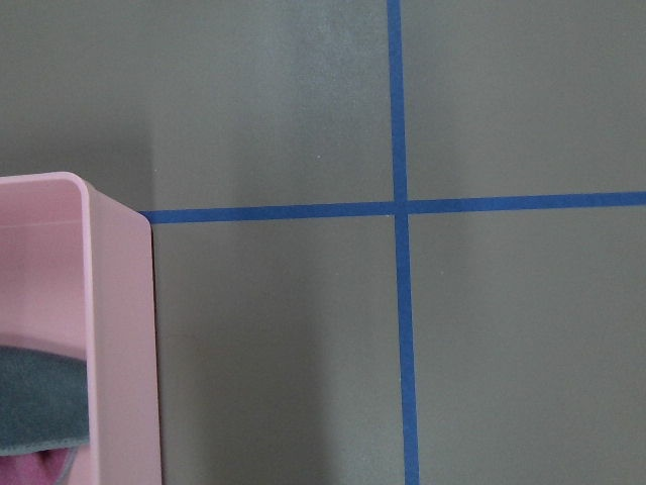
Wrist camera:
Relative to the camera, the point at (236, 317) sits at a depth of 348 mm.
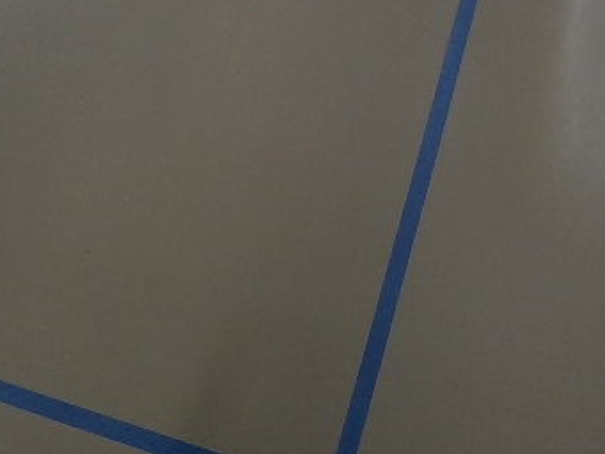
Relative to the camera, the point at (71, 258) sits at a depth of 452 mm.
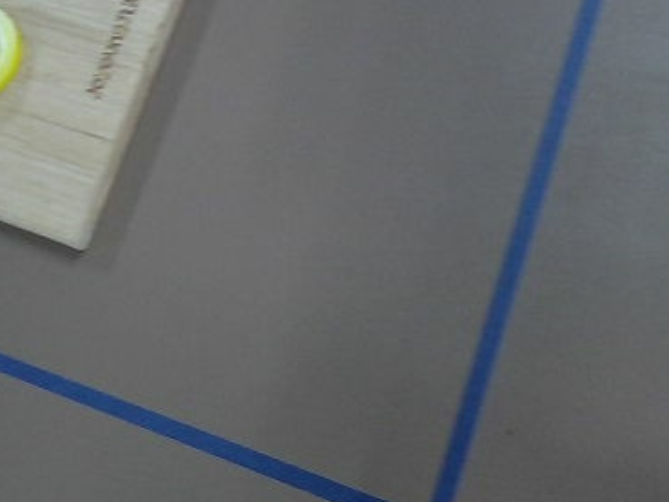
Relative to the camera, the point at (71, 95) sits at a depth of 482 mm.
